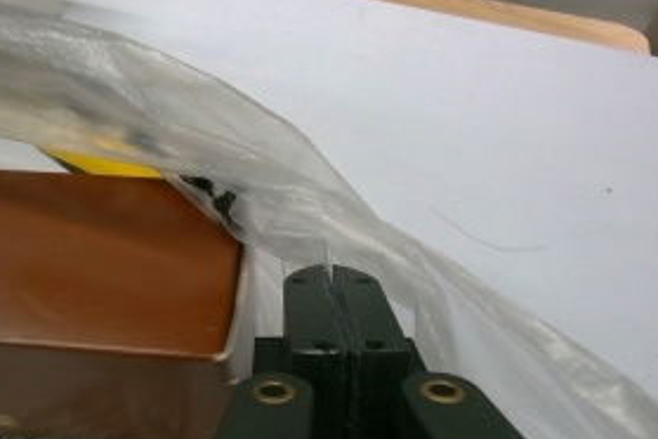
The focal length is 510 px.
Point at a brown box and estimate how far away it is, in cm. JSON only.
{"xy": [10, 300], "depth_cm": 10.1}
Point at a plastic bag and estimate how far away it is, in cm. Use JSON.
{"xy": [128, 114], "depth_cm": 16.5}
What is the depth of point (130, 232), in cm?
12.5
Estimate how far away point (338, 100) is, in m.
0.275
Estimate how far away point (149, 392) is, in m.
0.104
